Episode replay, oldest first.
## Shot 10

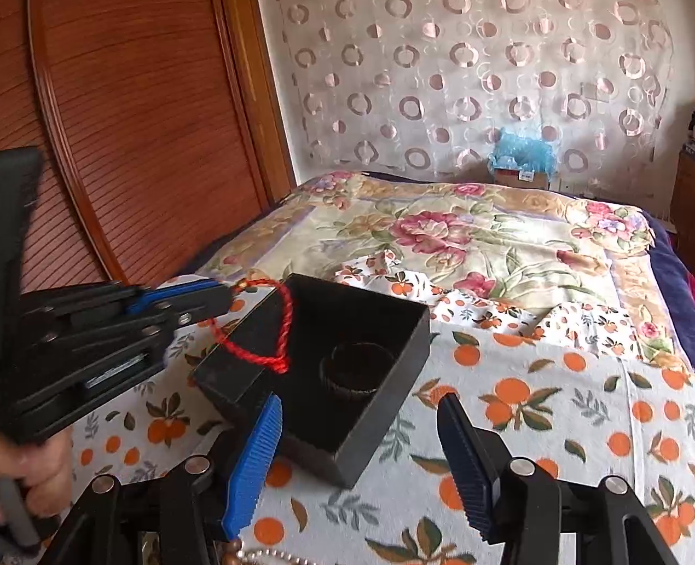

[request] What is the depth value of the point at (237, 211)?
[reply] The point at (237, 211) appears at a camera distance of 1231 mm.
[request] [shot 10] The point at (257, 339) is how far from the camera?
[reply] Looking through the camera, the point at (257, 339) is about 268 mm away.
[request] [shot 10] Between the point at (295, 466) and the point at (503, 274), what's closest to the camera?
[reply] Checking the point at (295, 466) against the point at (503, 274), the one with less depth is the point at (295, 466).
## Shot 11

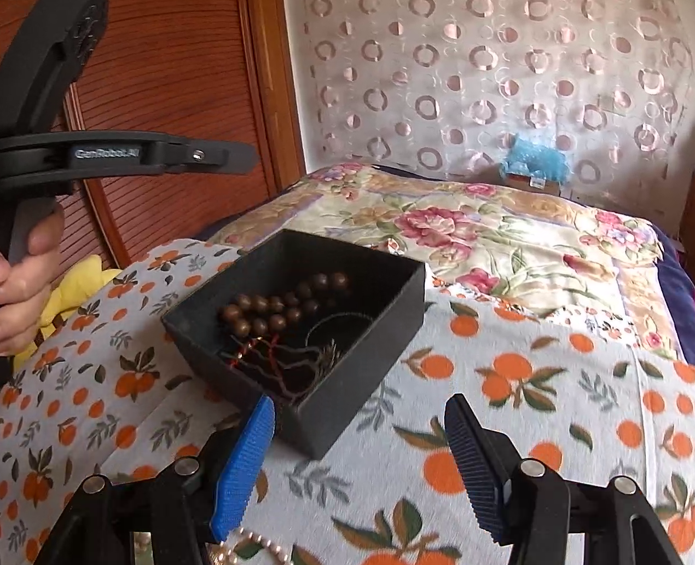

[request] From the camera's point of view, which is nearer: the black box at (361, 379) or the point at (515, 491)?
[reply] Between the black box at (361, 379) and the point at (515, 491), the one more in the foreground is the point at (515, 491).
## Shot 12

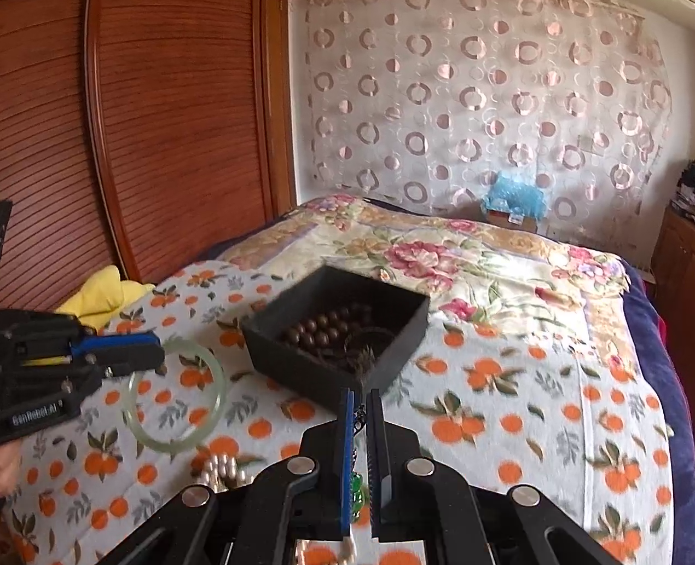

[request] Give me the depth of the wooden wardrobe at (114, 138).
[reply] The distance between the lens and the wooden wardrobe at (114, 138) is 708 mm.
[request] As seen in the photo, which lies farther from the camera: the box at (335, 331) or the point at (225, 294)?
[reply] Comparing how far the box at (335, 331) and the point at (225, 294) are from the camera, the farther is the point at (225, 294).
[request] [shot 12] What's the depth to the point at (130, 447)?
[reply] The point at (130, 447) appears at a camera distance of 230 mm.
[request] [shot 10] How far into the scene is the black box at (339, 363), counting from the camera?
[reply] The black box at (339, 363) appears at a camera distance of 262 mm.
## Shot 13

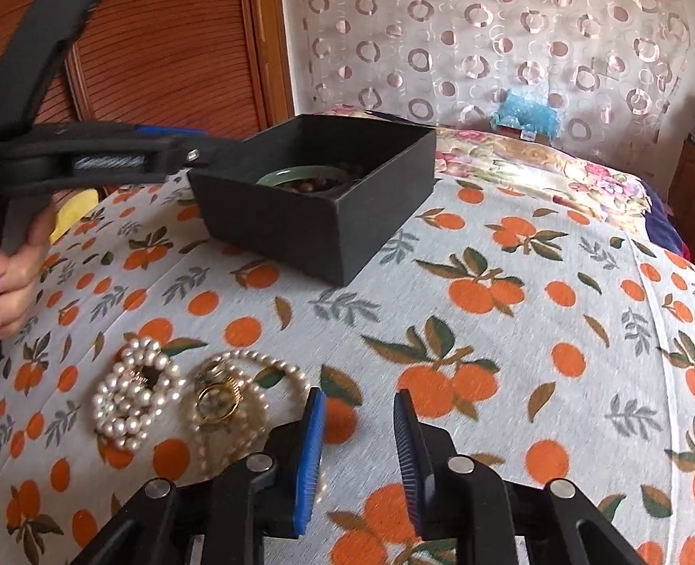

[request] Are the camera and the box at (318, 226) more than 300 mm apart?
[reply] No
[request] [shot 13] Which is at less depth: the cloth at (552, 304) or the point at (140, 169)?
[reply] Between the point at (140, 169) and the cloth at (552, 304), the nearer to the camera turns out to be the point at (140, 169).
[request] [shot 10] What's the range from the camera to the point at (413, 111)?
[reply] In camera coordinates, the point at (413, 111) has a depth of 1750 mm.
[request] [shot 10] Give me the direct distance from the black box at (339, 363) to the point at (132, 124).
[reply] The Euclidean distance from the black box at (339, 363) to the point at (132, 124) measures 953 mm.
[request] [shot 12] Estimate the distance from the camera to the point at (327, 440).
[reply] Looking through the camera, the point at (327, 440) is about 90 mm away.
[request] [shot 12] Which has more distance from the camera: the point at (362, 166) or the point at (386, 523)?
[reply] Measured from the camera, the farther of the point at (386, 523) and the point at (362, 166) is the point at (362, 166).
